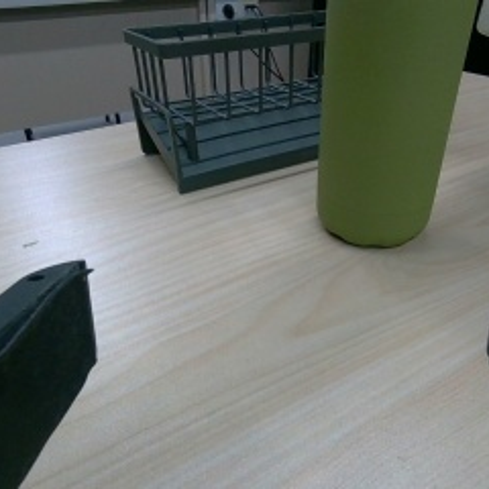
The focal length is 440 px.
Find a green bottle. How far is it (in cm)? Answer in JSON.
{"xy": [396, 39], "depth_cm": 19.6}
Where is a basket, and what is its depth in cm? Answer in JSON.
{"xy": [210, 127], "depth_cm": 37.2}
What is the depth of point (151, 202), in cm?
31.8
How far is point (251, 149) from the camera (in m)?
0.36
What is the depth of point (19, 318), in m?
0.07
